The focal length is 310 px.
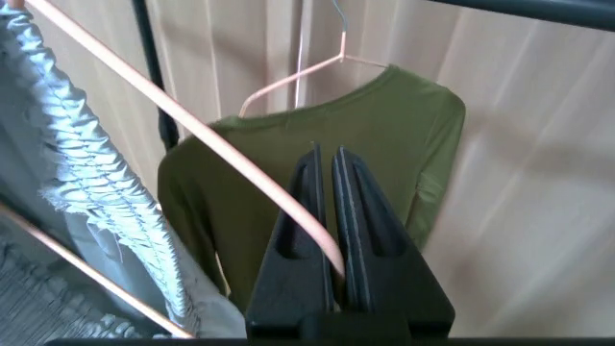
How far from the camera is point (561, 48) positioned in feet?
1.327

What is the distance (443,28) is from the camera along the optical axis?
0.440m

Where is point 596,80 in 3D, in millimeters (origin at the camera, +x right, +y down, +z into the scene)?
(389, -125, 414)

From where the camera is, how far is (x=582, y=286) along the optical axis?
654 mm

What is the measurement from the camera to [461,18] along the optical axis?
16.72 inches

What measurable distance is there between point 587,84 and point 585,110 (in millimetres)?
41

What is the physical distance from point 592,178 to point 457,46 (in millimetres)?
316

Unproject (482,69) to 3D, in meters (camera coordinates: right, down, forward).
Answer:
(0.260, -0.152, 0.455)

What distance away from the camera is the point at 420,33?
454 mm

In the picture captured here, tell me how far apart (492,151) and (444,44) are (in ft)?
0.671

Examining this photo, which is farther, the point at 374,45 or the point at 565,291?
the point at 565,291

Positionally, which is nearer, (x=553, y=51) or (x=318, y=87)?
(x=553, y=51)

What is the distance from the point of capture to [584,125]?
0.453 m

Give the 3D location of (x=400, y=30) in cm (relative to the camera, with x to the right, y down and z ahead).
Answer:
(14.0, -21.2, 46.1)

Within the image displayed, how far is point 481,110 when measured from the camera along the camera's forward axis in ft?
1.617

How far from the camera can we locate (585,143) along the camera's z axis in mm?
469

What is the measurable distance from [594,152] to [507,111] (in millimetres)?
145

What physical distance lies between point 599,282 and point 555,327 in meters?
0.205

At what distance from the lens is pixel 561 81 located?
0.428 metres

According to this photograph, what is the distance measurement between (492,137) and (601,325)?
1.884 feet

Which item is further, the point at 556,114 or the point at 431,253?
the point at 431,253
